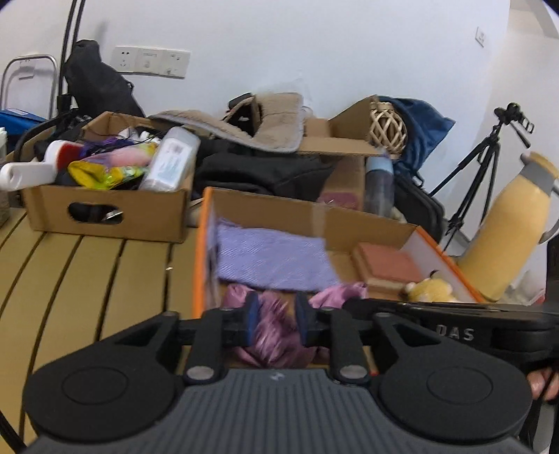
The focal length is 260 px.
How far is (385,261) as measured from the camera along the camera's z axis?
0.334 m

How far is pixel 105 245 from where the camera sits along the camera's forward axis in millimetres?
254

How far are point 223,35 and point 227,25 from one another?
38 millimetres

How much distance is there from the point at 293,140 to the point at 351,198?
0.197 m

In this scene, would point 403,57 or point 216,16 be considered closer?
point 216,16

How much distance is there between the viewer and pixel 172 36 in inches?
22.49

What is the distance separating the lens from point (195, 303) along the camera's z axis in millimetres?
149

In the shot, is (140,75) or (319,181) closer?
(319,181)

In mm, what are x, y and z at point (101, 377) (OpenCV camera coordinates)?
(-44, 36, 46)

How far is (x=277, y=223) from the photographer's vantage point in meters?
0.326

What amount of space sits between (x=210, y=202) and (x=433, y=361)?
9.94 inches

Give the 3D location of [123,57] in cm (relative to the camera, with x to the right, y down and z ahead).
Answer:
(-47.6, -54.0, 55.9)

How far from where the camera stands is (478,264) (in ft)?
1.332

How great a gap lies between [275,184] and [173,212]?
0.160 metres

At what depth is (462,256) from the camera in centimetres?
46.5

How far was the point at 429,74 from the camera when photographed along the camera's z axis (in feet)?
2.628

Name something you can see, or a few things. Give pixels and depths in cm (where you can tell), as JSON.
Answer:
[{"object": "orange-rimmed cardboard box", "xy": [199, 265], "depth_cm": 17.7}, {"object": "black tripod", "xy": [482, 164], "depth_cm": 78.8}, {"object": "pinkish-purple cloth", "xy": [273, 328]}, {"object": "slatted wooden tabletop", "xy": [87, 272], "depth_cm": 21.4}, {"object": "woven rattan ball", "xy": [388, 133], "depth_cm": 74.9}, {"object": "smooth cream-yellow jug", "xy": [507, 238]}]
